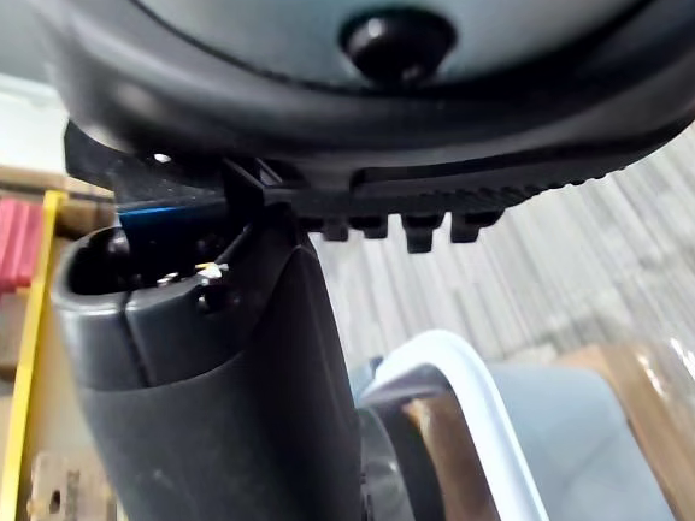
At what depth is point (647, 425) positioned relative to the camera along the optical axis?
1.685 feet

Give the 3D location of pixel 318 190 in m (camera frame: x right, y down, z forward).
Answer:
(-0.005, -0.013, 0.069)

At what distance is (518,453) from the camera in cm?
26.5

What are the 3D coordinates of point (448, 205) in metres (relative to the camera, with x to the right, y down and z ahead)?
(0.022, -0.012, 0.078)

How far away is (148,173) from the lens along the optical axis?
0.059m

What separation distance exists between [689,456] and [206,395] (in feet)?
2.605

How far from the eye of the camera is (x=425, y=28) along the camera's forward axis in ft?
0.144

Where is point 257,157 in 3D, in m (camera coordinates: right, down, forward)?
(-0.014, -0.016, 0.058)

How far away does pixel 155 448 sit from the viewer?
0.056 m

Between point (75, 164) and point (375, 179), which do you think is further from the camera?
point (75, 164)

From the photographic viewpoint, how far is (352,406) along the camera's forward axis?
3.48 inches

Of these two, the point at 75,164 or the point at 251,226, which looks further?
the point at 75,164

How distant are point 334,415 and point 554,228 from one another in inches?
30.94

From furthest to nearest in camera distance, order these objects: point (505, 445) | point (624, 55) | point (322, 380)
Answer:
point (505, 445), point (322, 380), point (624, 55)

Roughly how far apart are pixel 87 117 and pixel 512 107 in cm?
6.2

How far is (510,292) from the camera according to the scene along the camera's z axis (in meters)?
0.810

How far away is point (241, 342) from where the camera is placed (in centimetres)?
5.6

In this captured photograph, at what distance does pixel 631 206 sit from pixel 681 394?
320 mm

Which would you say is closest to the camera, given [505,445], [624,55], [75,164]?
[624,55]

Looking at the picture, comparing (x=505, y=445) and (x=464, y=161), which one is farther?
(x=505, y=445)

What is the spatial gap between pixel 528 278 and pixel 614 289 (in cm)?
16.2

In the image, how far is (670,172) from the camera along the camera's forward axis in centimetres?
57.8

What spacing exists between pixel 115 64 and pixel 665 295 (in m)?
0.778
